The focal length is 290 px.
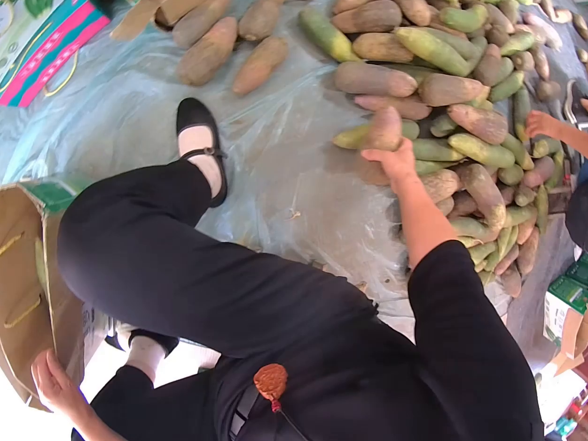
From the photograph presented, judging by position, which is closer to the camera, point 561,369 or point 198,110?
point 198,110

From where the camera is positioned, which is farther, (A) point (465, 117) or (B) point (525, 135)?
(B) point (525, 135)

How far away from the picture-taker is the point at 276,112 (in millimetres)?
611

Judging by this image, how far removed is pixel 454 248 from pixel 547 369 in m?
2.02

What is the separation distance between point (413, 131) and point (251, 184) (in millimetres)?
382

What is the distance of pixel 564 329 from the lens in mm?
765

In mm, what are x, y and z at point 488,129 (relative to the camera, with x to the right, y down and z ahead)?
(427, -212, 514)

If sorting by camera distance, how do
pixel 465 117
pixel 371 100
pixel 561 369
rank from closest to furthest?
pixel 465 117, pixel 371 100, pixel 561 369

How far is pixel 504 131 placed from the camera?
0.52 meters

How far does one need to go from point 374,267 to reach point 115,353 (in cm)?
74.4

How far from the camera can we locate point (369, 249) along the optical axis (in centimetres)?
71.6

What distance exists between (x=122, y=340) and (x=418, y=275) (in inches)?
28.32

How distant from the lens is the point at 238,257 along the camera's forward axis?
0.31 m

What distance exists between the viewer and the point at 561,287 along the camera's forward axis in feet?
2.74

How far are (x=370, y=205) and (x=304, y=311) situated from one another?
1.426 feet

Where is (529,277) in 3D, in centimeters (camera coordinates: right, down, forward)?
(91.4, 22.0, 83.4)

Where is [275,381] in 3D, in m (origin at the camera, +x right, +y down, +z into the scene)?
(-0.022, 0.158, 0.253)

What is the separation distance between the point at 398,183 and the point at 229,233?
0.39m

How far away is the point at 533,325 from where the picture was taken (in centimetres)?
93.5

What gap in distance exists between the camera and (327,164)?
639 millimetres

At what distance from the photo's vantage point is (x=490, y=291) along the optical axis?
2.743ft

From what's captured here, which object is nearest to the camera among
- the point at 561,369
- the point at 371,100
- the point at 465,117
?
the point at 465,117
